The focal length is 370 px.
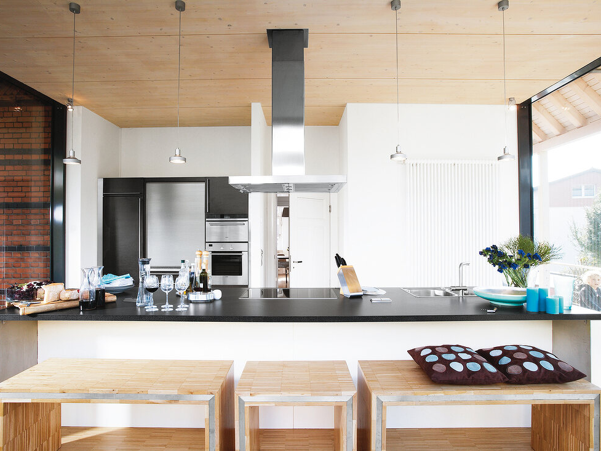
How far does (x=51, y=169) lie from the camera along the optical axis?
165 inches

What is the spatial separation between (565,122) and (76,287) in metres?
5.69

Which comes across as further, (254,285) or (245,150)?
(245,150)

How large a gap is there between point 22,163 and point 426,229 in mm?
4437

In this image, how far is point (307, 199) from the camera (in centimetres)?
533

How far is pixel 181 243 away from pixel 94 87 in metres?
2.01

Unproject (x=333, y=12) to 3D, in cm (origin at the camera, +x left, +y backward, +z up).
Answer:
(-24, -262, 151)

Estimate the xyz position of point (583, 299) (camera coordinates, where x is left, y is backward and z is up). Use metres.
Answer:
(-2.52, -3.32, -0.66)

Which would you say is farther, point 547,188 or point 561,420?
point 547,188

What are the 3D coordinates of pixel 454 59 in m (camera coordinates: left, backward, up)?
(-1.39, -3.35, 1.50)

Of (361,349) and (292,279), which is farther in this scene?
(292,279)

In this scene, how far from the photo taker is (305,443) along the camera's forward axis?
2161mm

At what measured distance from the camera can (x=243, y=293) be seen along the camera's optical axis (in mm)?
2679

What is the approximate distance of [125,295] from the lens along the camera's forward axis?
262 centimetres

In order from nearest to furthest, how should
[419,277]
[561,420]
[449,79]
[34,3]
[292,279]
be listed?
[561,420] → [34,3] → [449,79] → [419,277] → [292,279]

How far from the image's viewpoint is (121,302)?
2.35m

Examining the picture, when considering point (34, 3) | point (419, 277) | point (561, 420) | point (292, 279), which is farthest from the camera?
point (292, 279)

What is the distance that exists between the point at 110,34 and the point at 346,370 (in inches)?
118

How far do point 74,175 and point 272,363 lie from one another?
3.70 m

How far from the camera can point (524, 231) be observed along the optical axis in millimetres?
4444

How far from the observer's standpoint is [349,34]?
9.56 ft

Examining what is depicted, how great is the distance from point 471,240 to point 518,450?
2.69 m

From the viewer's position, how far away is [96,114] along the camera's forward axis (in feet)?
15.3
